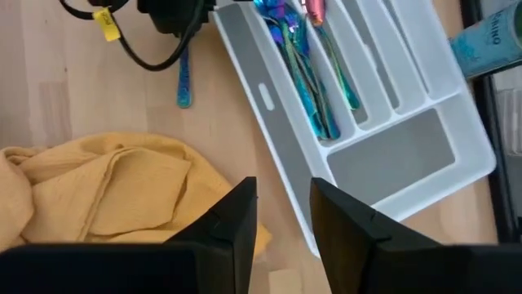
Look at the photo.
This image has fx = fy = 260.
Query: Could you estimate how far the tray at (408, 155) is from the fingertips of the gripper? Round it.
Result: Distance is 37 centimeters.
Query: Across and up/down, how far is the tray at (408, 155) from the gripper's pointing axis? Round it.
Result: The gripper should go 22 centimeters right and 10 centimeters down.
